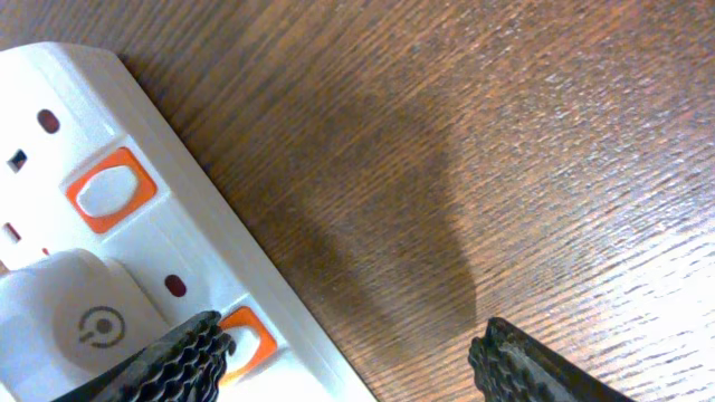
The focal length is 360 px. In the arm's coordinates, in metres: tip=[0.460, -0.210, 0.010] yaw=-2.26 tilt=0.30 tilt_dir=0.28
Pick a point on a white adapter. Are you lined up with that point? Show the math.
White adapter: pixel (84, 325)
Spot straight below the gripper: (369, 297)
Gap right in the image: about -0.051 m
Gap up in the image: about 0.013 m, after correcting for the viewing angle (in raw pixels, the point is below the landing spot)
Image right, in the arm's axes = (cos(yaw), sin(yaw)) = (cos(-2.26), sin(-2.26)) = (-0.636, -0.772)
Image up, in the arm's axes = (-sin(yaw), cos(yaw)) = (0.772, -0.636)
Move = gap right * image right + gap up * image up = -0.051 * (-0.636, -0.772) + 0.013 * (0.772, -0.636) = (0.042, 0.031) m
New position = tip + move = (0.460, -0.210) + (0.042, 0.031) = (0.502, -0.179) m
Length of the move = sqrt(0.042^2 + 0.031^2) = 0.052 m
Lined up (within 0.02 m)? 0.052 >= 0.02, so no
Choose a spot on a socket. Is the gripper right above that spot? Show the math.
Socket: pixel (184, 239)
Spot straight below the gripper: (369, 297)
Gap right in the image: about -0.046 m
Gap up in the image: about 0.023 m
Image right, in the arm's axes = (cos(yaw), sin(yaw)) = (cos(-2.26), sin(-2.26)) = (-0.636, -0.772)
Image up, in the arm's axes = (-sin(yaw), cos(yaw)) = (0.772, -0.636)
Move = gap right * image right + gap up * image up = -0.046 * (-0.636, -0.772) + 0.023 * (0.772, -0.636) = (0.047, 0.021) m
New position = tip + move = (0.460, -0.210) + (0.047, 0.021) = (0.507, -0.189) m
Length of the move = sqrt(0.047^2 + 0.021^2) = 0.051 m
Lined up (within 0.02 m)? 0.051 >= 0.02, so no
